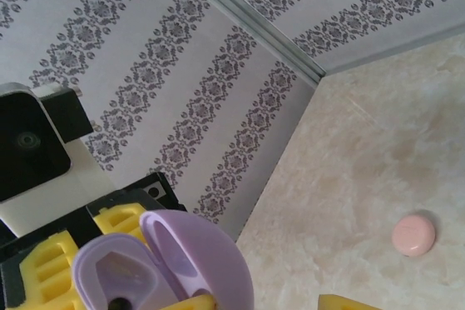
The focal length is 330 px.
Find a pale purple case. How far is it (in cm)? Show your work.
Position in the image: (196, 260)
Edges: (76, 257), (252, 292)
Span in the image = sqrt((252 - 76)**2 + (292 - 257)**2) = 179 px
Physical span ~ 5.0 cm
Distance from the camera = focal length * physical span / span in the image = 330 * 5.0 / 179 = 9.2 cm
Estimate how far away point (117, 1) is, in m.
0.657
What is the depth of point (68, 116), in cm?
15.6
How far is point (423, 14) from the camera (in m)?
0.533
